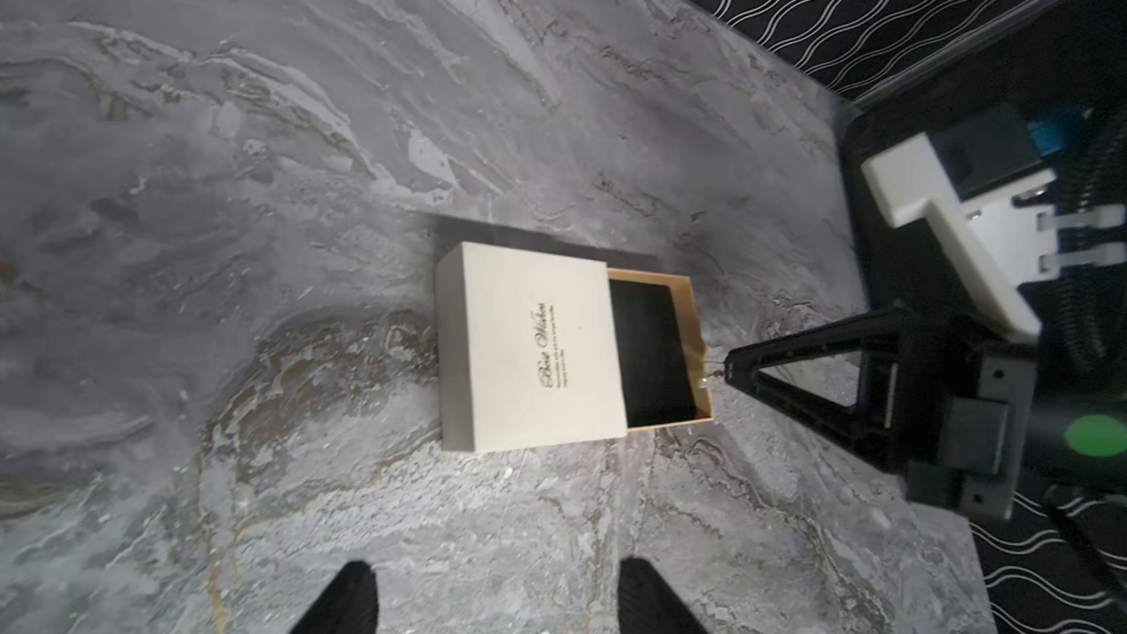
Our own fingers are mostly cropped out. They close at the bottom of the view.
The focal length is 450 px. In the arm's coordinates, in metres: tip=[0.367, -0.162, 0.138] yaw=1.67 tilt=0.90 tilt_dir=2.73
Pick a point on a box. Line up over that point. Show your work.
Box: pixel (570, 343)
Spot straight below the gripper: (353, 529)
Error right in the picture ~ 0.093 m
Error up in the picture ~ 0.081 m
Picture right, in the arm's axes = (cos(yaw), sin(yaw)) = (cos(1.67), sin(1.67)) = (-0.099, 0.995)
Picture up, in the arm's axes = (-sin(yaw), cos(yaw)) = (-0.995, -0.099)
Move = error right * picture right + error up * picture up = 0.093 * (-0.099, 0.995) + 0.081 * (-0.995, -0.099) = (-0.090, 0.085) m
Target = tip + move = (0.367, -0.162) + (-0.090, 0.085) = (0.277, -0.077) m
Distance to move = sqrt((-0.090)**2 + 0.085**2) = 0.124 m
Lined up before moving (within 0.02 m)? 0.124 >= 0.02, so no
